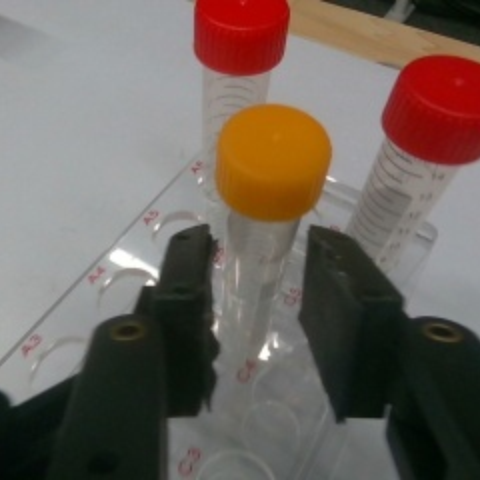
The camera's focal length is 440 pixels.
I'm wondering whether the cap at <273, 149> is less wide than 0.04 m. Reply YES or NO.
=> YES
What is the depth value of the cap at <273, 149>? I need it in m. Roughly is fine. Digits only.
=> 0.06
